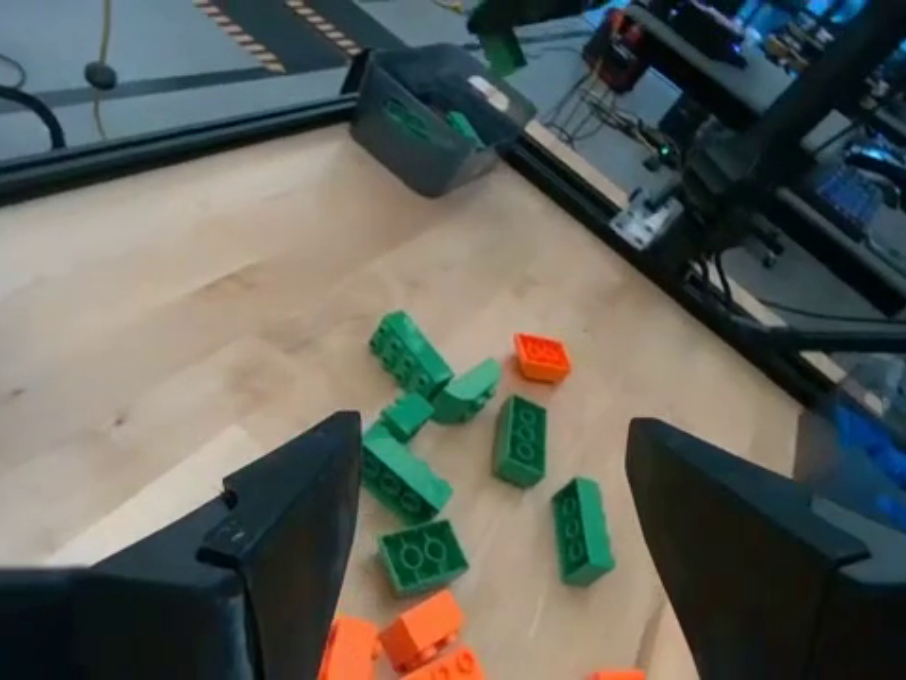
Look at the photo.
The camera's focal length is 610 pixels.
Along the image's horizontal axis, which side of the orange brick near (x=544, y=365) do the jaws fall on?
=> left
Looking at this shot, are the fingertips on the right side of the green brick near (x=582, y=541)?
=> no
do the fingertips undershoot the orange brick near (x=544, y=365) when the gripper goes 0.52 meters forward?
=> no
